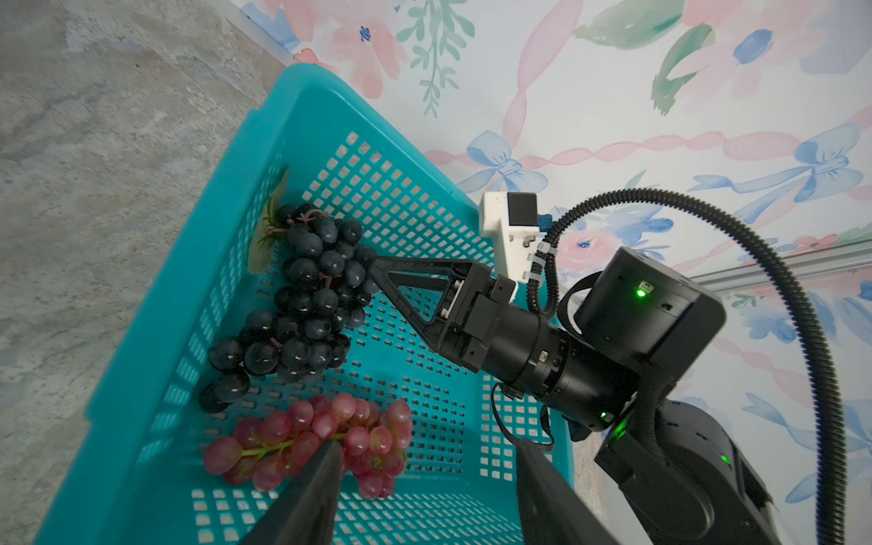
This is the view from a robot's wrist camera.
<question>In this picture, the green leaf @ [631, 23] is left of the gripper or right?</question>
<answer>It's right for the green leaf @ [631, 23].</answer>
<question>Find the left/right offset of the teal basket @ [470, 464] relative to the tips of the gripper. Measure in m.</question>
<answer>0.046m right or so.</answer>
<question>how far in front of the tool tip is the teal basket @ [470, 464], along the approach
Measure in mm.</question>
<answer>Approximately 152mm.</answer>
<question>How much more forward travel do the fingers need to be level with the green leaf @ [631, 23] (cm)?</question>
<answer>Around 29.3cm to go.</answer>
